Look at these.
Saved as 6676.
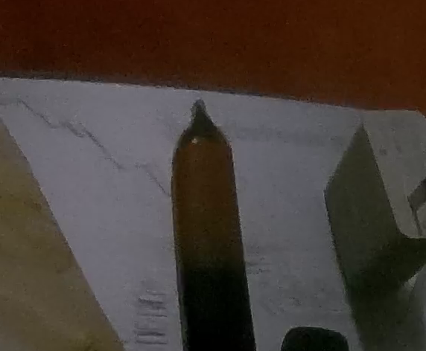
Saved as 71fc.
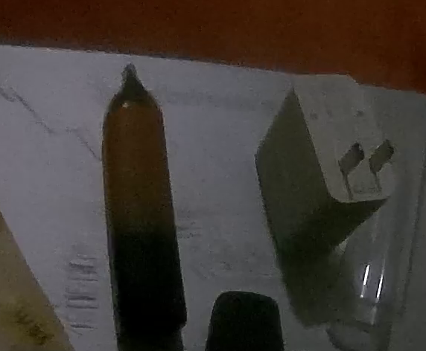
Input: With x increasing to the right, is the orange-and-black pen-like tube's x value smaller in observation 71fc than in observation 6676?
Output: yes
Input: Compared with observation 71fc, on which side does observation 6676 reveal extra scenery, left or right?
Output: left
